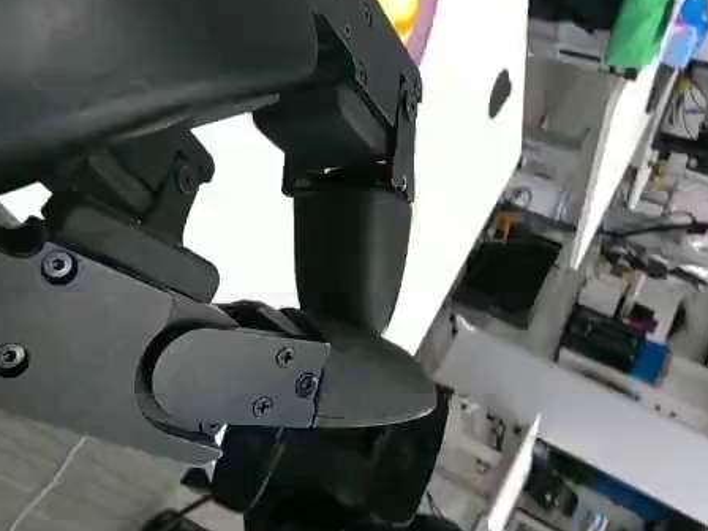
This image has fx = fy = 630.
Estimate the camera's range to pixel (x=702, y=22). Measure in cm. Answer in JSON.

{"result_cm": 131.4}

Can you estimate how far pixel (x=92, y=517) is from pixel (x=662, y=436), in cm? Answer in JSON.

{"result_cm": 252.9}

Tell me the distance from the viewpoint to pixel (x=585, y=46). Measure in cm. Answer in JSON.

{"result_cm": 104.7}

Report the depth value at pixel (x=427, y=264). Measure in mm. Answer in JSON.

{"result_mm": 729}

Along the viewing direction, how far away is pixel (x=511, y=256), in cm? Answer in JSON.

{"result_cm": 275.8}

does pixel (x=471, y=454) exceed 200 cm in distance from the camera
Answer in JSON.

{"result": true}

